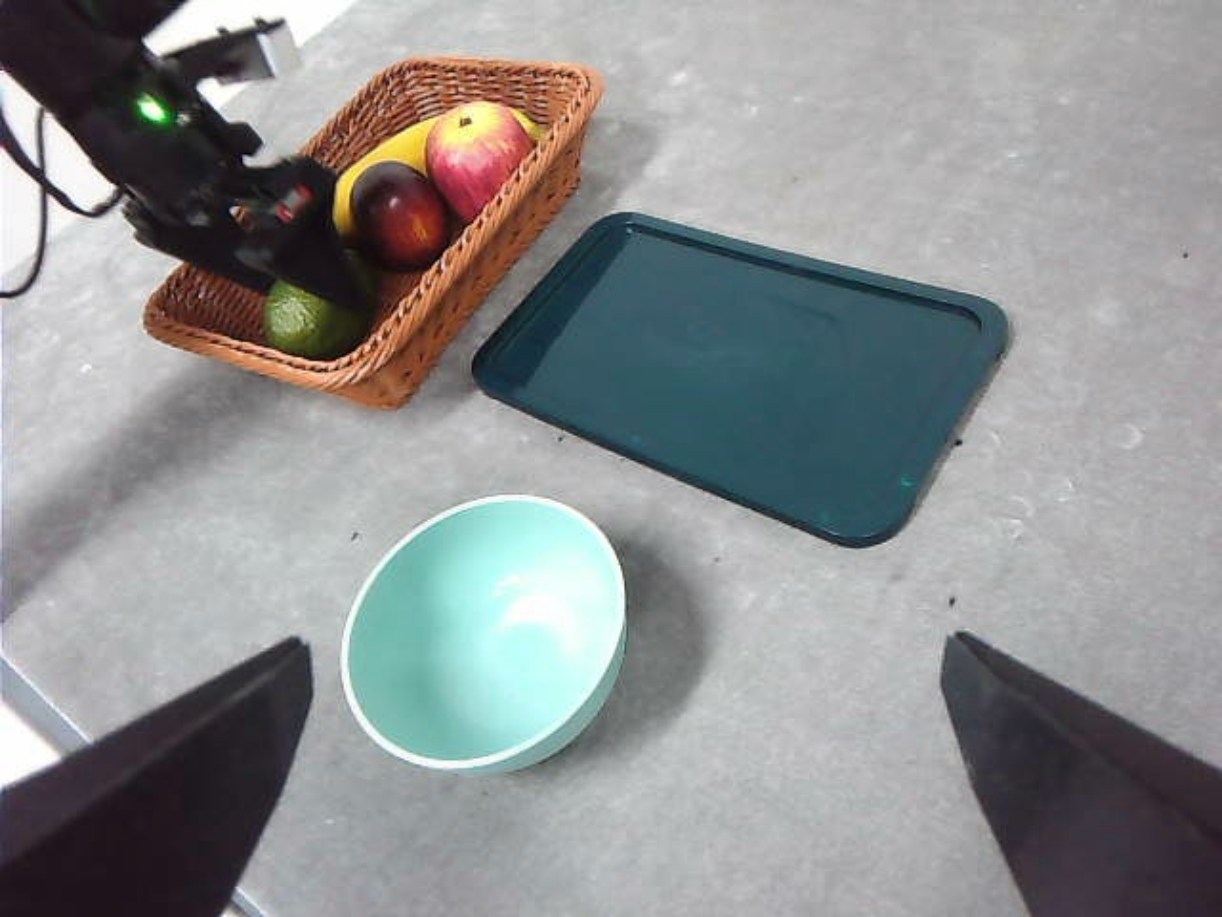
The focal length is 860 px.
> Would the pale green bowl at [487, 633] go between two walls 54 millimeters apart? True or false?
False
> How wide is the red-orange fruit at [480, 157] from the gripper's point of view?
69 millimeters
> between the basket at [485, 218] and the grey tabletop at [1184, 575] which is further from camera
The basket
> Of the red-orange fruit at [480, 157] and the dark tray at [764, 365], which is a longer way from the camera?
The red-orange fruit
